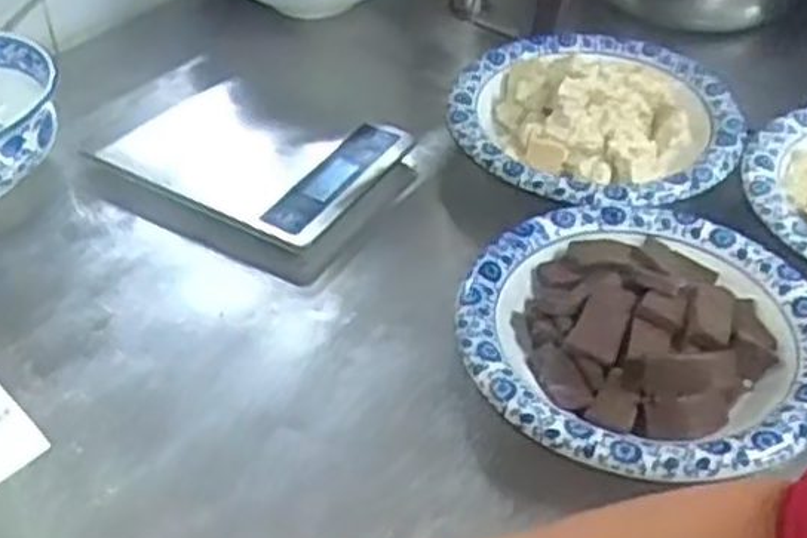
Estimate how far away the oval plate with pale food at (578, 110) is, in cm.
74.7
